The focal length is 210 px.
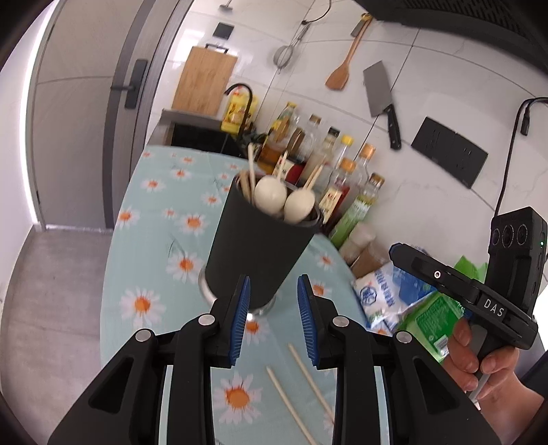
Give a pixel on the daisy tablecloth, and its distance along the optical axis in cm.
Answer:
(154, 219), 34.0 cm

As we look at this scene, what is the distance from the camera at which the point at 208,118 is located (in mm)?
993

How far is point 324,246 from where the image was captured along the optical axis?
0.495 meters

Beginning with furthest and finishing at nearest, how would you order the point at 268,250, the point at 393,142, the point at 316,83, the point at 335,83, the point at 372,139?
the point at 316,83
the point at 335,83
the point at 372,139
the point at 393,142
the point at 268,250

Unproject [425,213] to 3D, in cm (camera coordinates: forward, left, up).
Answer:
(36.5, -31.8, 3.2)

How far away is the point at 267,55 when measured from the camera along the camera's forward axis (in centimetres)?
86.2

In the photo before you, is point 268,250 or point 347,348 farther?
point 268,250

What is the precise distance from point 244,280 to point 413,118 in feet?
1.703

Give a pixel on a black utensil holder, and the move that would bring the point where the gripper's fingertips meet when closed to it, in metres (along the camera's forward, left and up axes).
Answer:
(257, 253), offset (0.077, 0.017, 0.010)

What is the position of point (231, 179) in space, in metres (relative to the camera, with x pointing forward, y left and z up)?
(0.589, 0.127, 0.144)

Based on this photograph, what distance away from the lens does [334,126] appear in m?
0.598

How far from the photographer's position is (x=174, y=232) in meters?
0.339

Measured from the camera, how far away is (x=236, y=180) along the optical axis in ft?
0.716

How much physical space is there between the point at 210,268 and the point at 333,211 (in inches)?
14.04

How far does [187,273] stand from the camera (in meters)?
0.288

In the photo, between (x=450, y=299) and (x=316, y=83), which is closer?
(x=450, y=299)

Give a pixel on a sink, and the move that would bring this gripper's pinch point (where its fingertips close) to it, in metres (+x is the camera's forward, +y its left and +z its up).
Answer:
(195,134), offset (0.822, 0.407, 0.522)

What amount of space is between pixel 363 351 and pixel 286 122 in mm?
710

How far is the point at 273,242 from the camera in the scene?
0.199m

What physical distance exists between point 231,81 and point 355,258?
3.466ft
